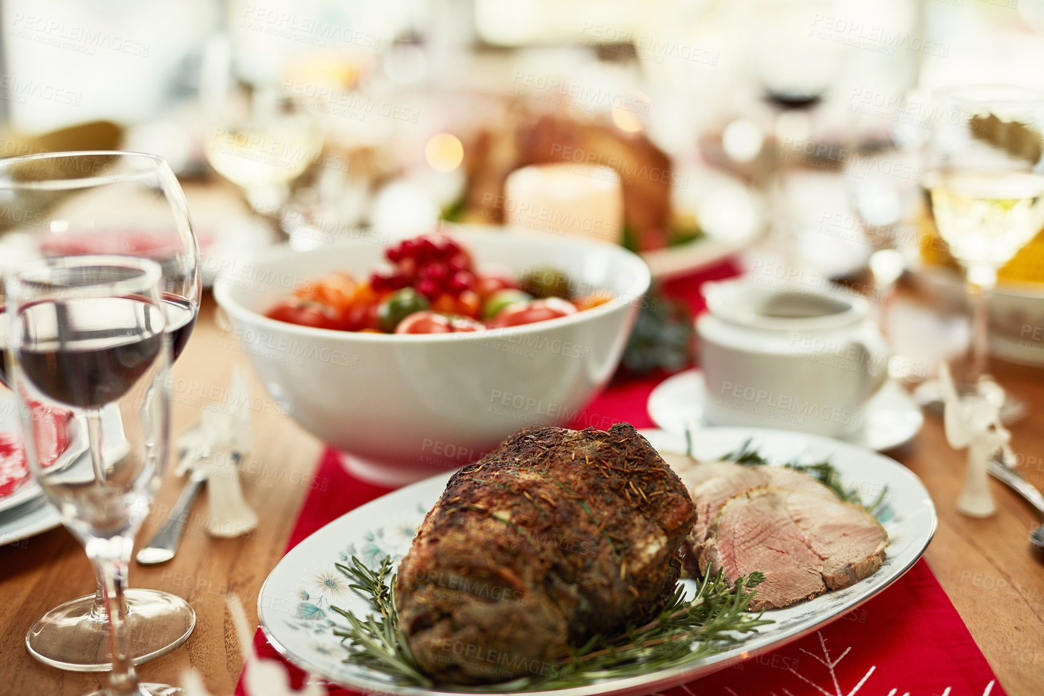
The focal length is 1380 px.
Compute the depth of the white ceramic bowl at 443,370 in camera coordinates.
[A] 19 centimetres
[B] 39 centimetres
[C] 80 centimetres
[D] 9 centimetres
Answer: C
Give me the longest visible dimension of the white saucer.
[A] 19 centimetres
[B] 30 centimetres
Answer: A
